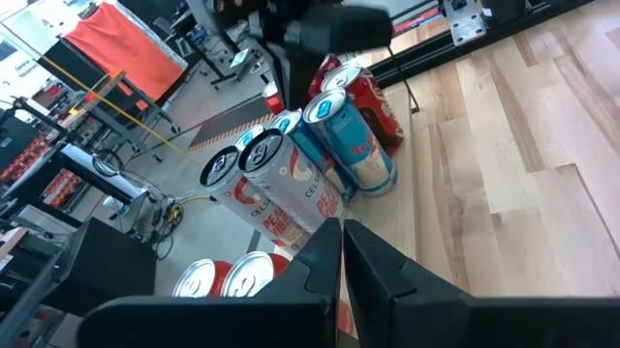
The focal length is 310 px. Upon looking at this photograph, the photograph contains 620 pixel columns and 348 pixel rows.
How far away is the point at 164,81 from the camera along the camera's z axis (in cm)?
487.2

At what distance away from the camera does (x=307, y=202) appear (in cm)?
31.3

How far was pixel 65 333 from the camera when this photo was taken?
87.13 inches

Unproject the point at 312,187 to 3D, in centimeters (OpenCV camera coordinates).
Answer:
(0.0, 1.0, 31.0)

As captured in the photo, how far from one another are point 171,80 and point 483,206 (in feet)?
17.813

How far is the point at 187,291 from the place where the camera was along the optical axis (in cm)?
28.2

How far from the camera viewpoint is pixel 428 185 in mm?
412

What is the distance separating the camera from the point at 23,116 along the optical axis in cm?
262.9

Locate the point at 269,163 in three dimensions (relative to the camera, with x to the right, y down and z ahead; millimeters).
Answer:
(-38, -12, 282)

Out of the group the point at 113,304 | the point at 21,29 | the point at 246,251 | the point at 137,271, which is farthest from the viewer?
the point at 21,29

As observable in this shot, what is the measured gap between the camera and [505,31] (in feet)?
1.633

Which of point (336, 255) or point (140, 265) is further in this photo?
point (140, 265)

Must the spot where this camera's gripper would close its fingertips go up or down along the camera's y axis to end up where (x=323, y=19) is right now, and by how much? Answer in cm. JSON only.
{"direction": "up", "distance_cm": 12.5}

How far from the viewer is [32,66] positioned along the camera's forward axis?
170.69 inches

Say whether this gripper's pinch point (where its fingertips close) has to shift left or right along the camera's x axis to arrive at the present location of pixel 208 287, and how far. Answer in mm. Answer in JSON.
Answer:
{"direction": "left", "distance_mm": 99}

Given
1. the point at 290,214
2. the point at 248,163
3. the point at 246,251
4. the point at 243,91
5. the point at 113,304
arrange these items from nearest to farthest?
the point at 113,304, the point at 248,163, the point at 290,214, the point at 246,251, the point at 243,91

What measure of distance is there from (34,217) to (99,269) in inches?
53.10

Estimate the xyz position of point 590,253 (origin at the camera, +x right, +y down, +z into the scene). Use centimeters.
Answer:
(24.2, 6.7, 27.1)

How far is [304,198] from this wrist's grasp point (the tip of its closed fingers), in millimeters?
201

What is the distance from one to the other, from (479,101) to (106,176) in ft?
10.970

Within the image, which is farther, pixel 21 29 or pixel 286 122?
pixel 21 29

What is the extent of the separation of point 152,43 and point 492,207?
5.580m

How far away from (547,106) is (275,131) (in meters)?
0.338

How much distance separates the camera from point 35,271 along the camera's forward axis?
87.66 inches

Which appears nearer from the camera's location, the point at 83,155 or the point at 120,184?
the point at 83,155

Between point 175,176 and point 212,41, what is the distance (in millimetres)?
2407

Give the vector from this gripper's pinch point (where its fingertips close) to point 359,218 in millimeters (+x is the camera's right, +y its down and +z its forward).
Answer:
(47, 32, 273)
